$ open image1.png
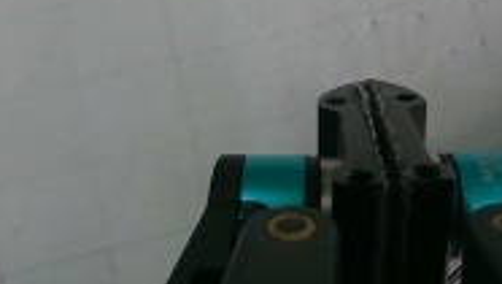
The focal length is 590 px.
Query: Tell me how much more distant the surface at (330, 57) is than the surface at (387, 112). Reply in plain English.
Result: About 0.046 m.
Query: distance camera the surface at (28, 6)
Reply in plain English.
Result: 0.141 m.
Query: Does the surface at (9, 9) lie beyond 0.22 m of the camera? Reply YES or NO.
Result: NO
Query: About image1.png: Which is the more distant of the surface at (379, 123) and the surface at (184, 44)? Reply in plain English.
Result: The surface at (184, 44) lies farther out.
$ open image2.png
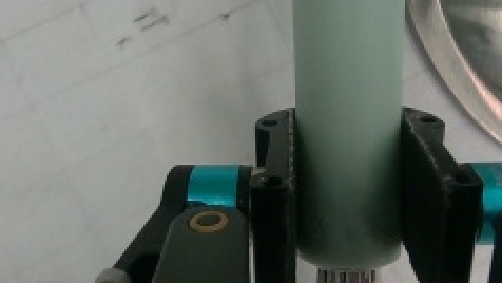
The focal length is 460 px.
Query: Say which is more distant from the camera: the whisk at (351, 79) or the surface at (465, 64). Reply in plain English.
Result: The surface at (465, 64), I'd say.
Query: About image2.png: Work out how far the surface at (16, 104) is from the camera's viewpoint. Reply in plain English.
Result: Roughly 0.130 m.
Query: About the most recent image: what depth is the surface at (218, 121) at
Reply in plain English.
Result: The camera is 0.128 m from the surface at (218, 121).
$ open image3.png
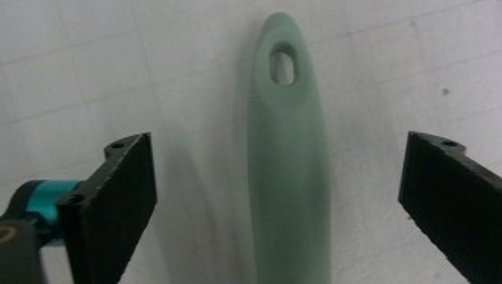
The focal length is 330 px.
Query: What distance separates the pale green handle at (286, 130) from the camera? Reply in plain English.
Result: The depth is 0.100 m.
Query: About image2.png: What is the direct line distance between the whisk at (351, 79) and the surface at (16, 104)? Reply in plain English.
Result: Approximately 0.094 m.
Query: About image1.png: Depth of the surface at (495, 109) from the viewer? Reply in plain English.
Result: I'd say 0.127 m.
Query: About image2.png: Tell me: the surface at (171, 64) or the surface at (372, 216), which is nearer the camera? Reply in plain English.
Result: The surface at (372, 216) is nearer the lens.
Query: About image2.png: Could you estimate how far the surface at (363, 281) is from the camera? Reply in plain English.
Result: Somewhere near 0.089 m.
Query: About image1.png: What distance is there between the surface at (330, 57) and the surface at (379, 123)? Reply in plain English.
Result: It's about 0.050 m.
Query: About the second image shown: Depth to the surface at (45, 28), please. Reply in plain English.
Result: 0.129 m or so.
